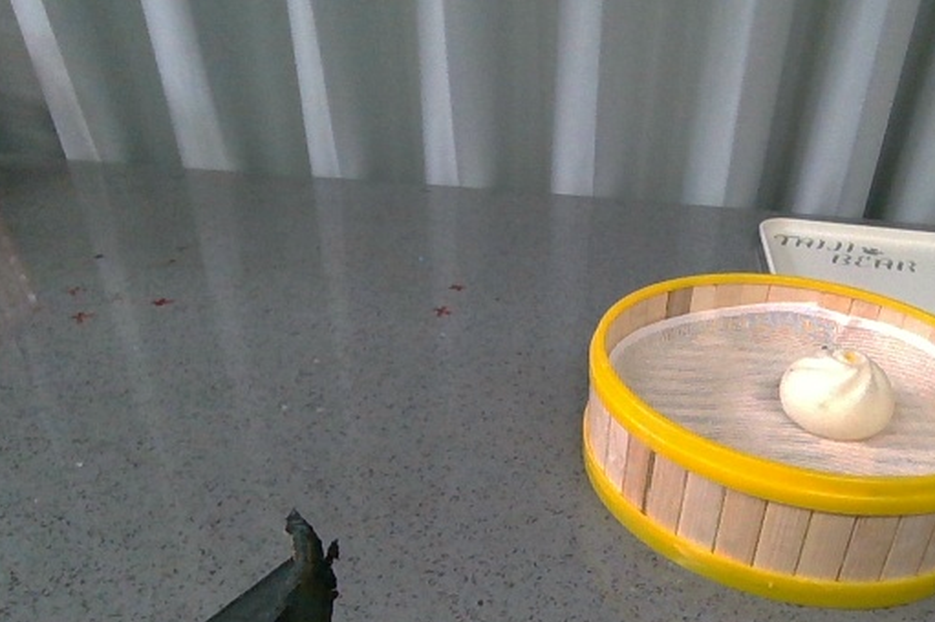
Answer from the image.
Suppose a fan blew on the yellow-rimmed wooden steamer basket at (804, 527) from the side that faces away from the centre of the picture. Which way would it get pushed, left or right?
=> Left.
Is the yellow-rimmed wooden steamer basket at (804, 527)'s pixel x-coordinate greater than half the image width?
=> Yes.
